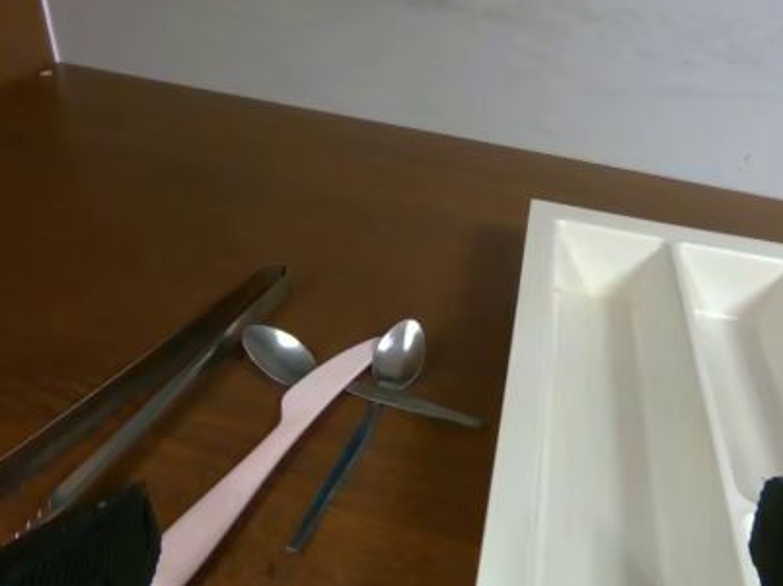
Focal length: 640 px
Should the gripper head left in the camera's view if it wants to get sideways closer to the pale pink utensil at pixel (191, 536)?
yes
If a divider were set up midway between the spoon at pixel (400, 355) and the pale pink utensil at pixel (191, 536), which compartment would the spoon at pixel (400, 355) end up in, from the camera's view: left or right?
right
